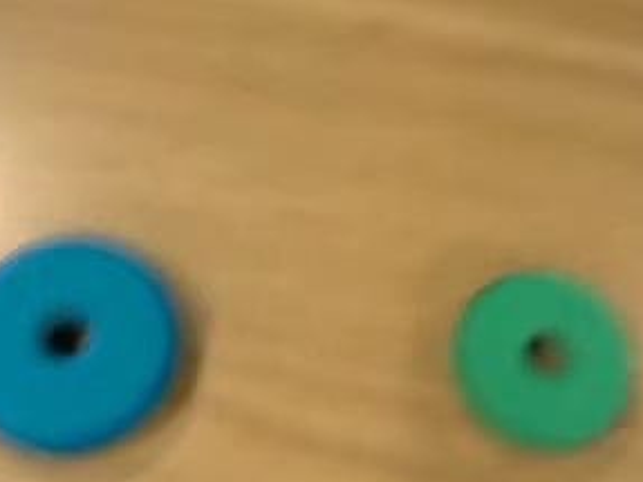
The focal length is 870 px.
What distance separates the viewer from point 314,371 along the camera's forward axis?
29.0 cm

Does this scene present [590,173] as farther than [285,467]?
Yes

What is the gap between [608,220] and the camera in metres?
0.326

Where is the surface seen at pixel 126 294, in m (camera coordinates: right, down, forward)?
(-0.060, 0.016, 0.271)

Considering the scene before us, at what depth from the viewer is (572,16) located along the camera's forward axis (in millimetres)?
365

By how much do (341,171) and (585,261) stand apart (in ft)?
0.311

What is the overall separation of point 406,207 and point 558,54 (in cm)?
10.0

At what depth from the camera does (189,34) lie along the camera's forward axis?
33.8 centimetres

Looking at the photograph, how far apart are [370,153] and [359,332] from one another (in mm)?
70

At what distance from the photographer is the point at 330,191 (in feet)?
1.042

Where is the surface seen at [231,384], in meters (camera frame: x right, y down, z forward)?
(-0.029, 0.046, 0.284)

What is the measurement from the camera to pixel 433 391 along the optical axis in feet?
0.956

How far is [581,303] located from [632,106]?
10.5 centimetres

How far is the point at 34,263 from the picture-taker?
0.272 meters

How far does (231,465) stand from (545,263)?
0.430 feet

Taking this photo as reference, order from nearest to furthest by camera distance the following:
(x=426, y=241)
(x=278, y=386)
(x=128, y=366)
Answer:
(x=128, y=366)
(x=278, y=386)
(x=426, y=241)

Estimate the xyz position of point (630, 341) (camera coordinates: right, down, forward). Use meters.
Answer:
(0.108, 0.035, 0.307)

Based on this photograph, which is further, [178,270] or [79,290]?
[178,270]

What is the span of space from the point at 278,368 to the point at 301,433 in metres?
0.022

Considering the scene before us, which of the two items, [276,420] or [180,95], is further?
[180,95]

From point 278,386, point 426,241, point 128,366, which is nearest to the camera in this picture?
point 128,366

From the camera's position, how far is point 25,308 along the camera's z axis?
266mm

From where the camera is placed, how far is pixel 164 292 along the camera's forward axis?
0.276 m
